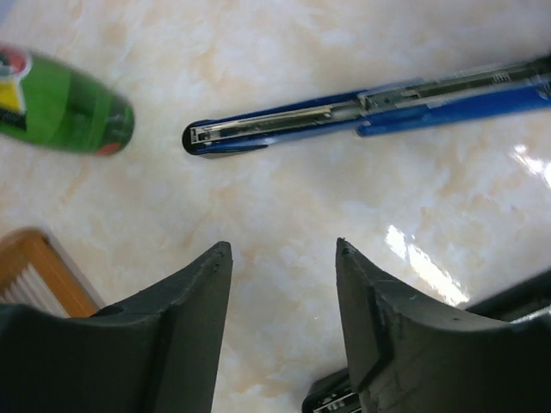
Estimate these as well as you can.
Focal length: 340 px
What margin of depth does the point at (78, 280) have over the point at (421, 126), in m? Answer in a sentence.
How much farther the point at (78, 280) is than the point at (421, 126) from the camera: 0.080 m.

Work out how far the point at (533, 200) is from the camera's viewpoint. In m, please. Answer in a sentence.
Measured from the camera, the point at (533, 200) is 0.234 m away.

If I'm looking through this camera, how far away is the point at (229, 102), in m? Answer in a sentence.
The point at (229, 102) lies at roughly 0.289 m from the camera.

